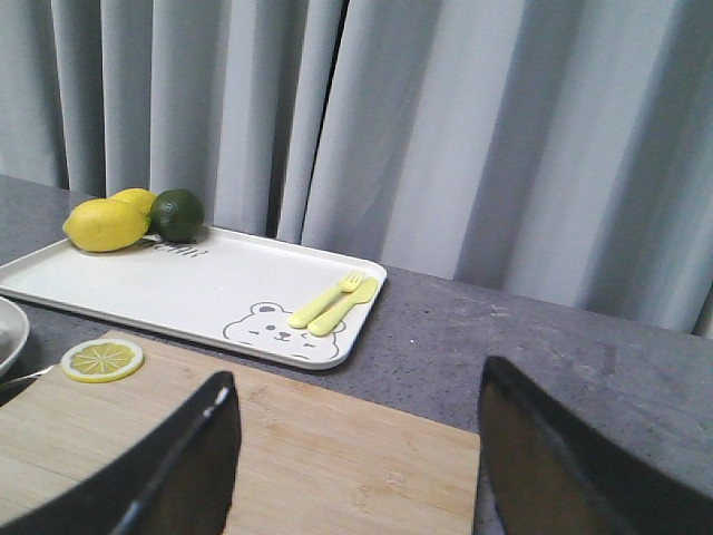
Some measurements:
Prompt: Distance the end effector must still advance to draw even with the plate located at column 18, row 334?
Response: The plate located at column 18, row 334 is 294 mm ahead.

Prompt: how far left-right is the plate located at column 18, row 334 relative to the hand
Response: Should be 269 mm left.

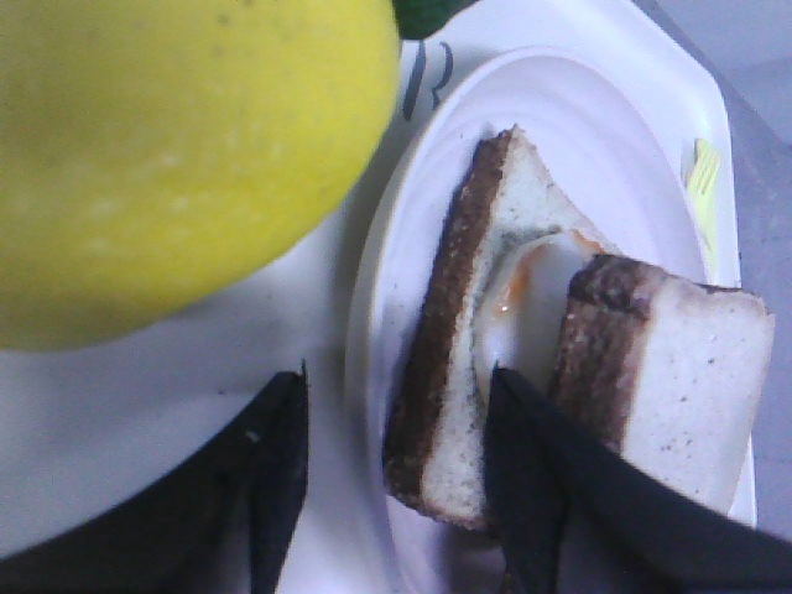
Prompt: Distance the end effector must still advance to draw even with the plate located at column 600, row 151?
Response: The plate located at column 600, row 151 is 153 mm ahead.

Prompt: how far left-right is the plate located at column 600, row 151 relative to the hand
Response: Should be 86 mm right.

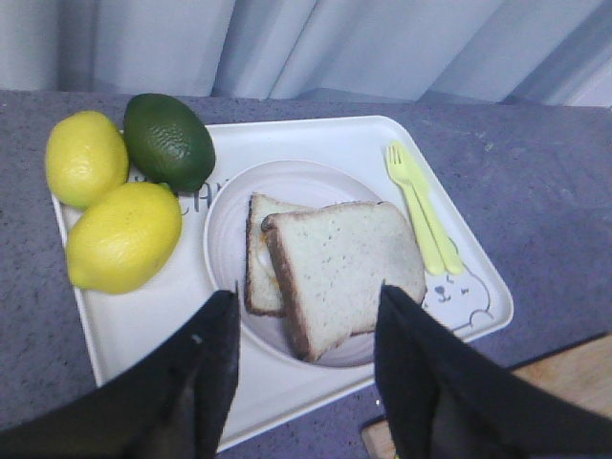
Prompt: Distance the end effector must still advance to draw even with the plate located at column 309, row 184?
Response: The plate located at column 309, row 184 is 338 mm ahead.

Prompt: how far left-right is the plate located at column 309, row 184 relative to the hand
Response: Should be 8 mm right.

